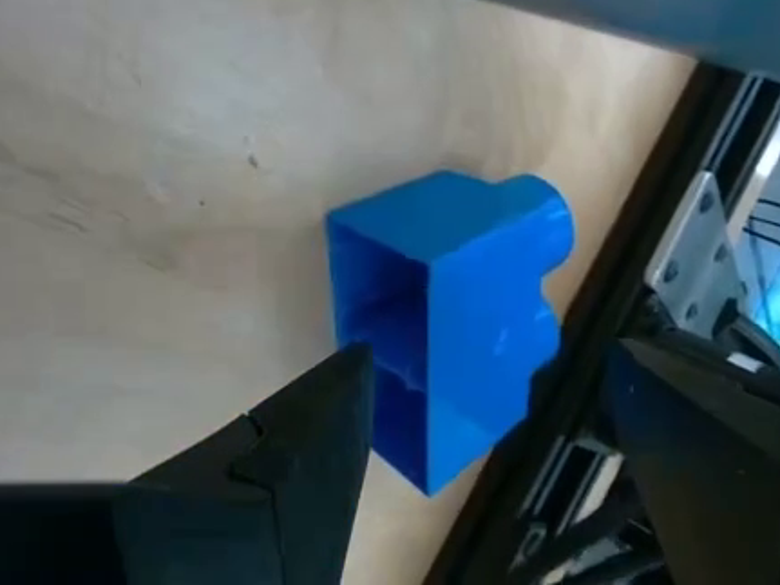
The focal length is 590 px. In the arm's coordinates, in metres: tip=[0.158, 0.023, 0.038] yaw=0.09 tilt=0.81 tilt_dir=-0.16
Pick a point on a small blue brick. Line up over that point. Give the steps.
Small blue brick: at (446, 325)
Where the gripper would land: (439, 331)
Gap right in the image ≈ 0.002 m
Gap up in the image ≈ 0.001 m
Image right, in the arm's axes = (cos(yaw), sin(yaw)) = (cos(0.09), sin(0.09)) = (0.996, 0.090)
Image up, in the arm's axes = (-sin(yaw), cos(yaw)) = (-0.090, 0.996)
Move = gap right * image right + gap up * image up = 0.002 * (0.996, 0.090) + 0.001 * (-0.090, 0.996) = (0.002, 0.001) m
New position = tip + move = (0.158, 0.023) + (0.002, 0.001) = (0.160, 0.024) m
Distance to move = sqrt(0.002^2 + 0.001^2) = 0.002 m
Lined up already (within 0.02 m)? 0.002 < 0.02, so yes
